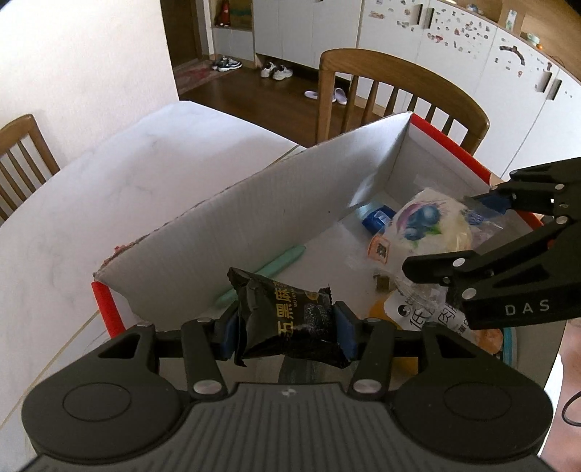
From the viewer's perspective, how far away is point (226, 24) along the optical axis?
1965mm

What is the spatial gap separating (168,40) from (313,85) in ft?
5.211

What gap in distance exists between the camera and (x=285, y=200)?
189 mm

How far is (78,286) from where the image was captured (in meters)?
0.227

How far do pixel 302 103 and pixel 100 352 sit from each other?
2.089 m

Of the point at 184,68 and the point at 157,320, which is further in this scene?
the point at 184,68

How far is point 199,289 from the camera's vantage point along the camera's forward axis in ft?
0.629

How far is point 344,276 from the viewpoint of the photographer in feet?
0.794

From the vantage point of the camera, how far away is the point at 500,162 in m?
1.293

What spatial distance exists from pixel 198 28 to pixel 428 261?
10.324 feet

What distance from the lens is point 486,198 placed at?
15.8 cm

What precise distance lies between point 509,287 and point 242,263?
0.583 ft

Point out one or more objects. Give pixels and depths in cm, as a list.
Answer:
- black snack packet [291,319]: 12.6 cm
- blue carton [378,217]: 25.4 cm
- white cardboard box [275,217]: 19.7 cm
- pale worktop [109,188]: 30.3 cm
- wooden chair [402,74]: 53.3 cm

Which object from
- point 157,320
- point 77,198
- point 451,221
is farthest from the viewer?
point 77,198

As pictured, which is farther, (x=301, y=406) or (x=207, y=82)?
(x=207, y=82)

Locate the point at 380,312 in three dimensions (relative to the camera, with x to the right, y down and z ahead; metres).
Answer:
(0.066, 0.051, 0.185)

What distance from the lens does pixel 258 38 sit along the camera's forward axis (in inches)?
74.62

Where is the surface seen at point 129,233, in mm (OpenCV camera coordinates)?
(-178, -9, 265)
